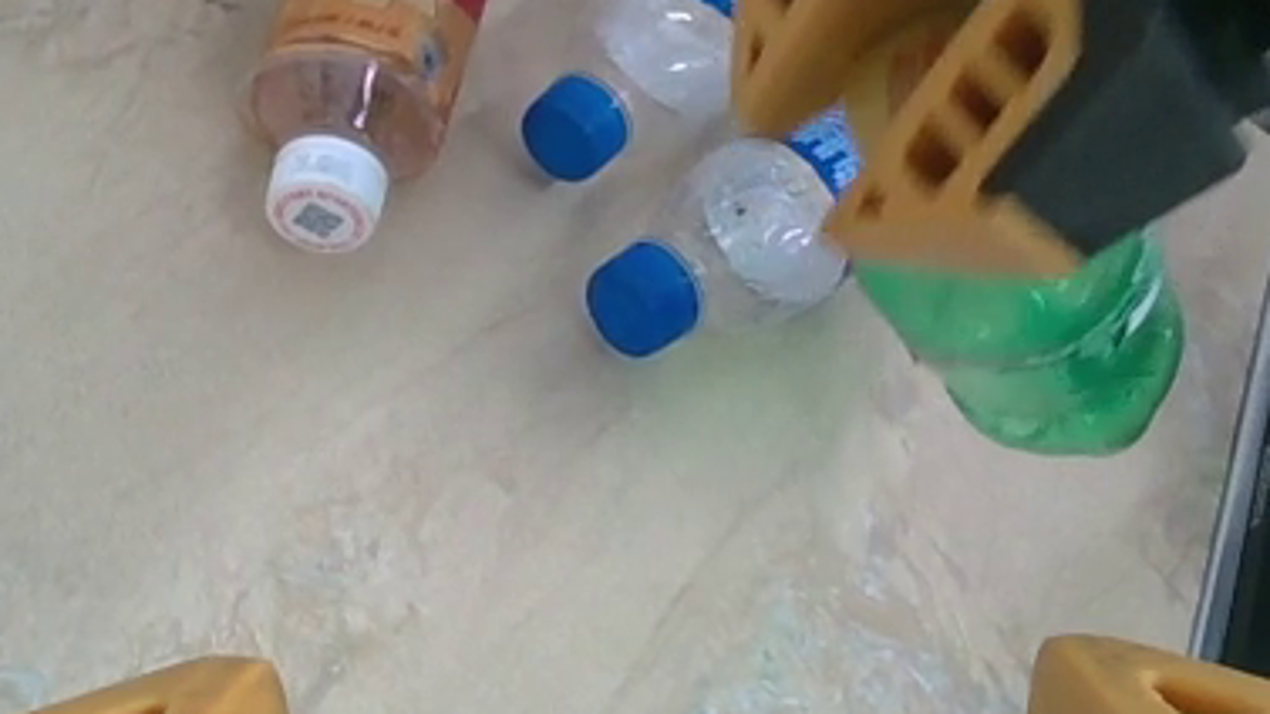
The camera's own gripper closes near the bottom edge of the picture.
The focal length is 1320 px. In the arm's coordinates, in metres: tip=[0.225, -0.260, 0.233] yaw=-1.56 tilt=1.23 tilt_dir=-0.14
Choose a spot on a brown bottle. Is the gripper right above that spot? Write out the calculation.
Brown bottle: at (355, 89)
Spot straight below the gripper: below the image
Offset right in the image ≈ -0.018 m
Offset up in the image ≈ 0.231 m
Image right, in the arm's axes = (cos(yaw), sin(yaw)) = (cos(-1.56), sin(-1.56)) = (0.011, -1.000)
Image up, in the arm's axes = (-sin(yaw), cos(yaw)) = (1.000, 0.011)
Move = offset right × image right + offset up × image up = -0.018 × (0.011, -1.000) + 0.231 × (1.000, 0.011) = (0.231, 0.021) m
Target = tip + move = (0.225, -0.260) + (0.231, 0.021) = (0.456, -0.239) m
Length of the move = √(0.231² + 0.021²) = 0.232 m
Lined up (within 0.02 m)? 0.232 ≥ 0.02, so no
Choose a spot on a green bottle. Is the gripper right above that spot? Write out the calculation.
Green bottle: at (1059, 365)
Spot straight below the gripper: below the image
Offset right in the image ≈ 0.131 m
Offset up in the image ≈ 0.129 m
Image right, in the arm's axes = (cos(yaw), sin(yaw)) = (cos(-1.56), sin(-1.56)) = (0.011, -1.000)
Image up, in the arm's axes = (-sin(yaw), cos(yaw)) = (1.000, 0.011)
Move = offset right × image right + offset up × image up = 0.131 × (0.011, -1.000) + 0.129 × (1.000, 0.011) = (0.130, -0.130) m
Target = tip + move = (0.225, -0.260) + (0.130, -0.130) = (0.355, -0.390) m
Length of the move = √(0.130² + (-0.130)²) = 0.184 m
Lined up (within 0.02 m)? 0.184 ≥ 0.02, so no
